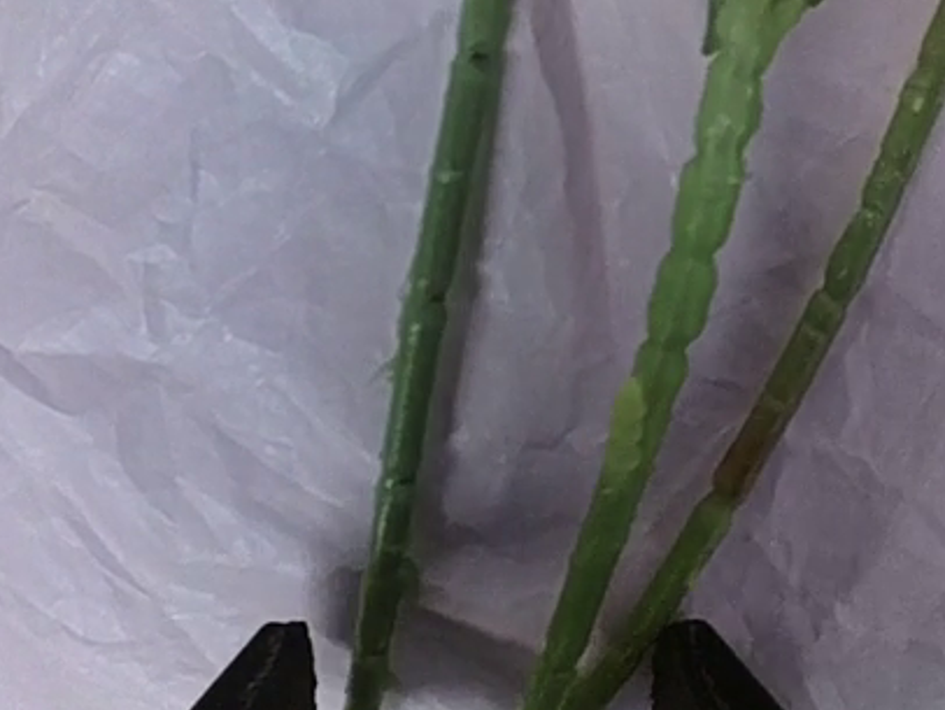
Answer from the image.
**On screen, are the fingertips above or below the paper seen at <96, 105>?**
below

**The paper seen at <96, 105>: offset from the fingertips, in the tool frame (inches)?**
2.0in left, 2.5in up, 1.2in forward

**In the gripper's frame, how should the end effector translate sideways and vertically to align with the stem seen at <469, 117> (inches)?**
0.1in left, 2.5in up

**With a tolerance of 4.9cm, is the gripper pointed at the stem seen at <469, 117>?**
no

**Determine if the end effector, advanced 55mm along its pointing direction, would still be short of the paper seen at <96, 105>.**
no

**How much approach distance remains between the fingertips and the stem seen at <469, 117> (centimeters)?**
2.5cm

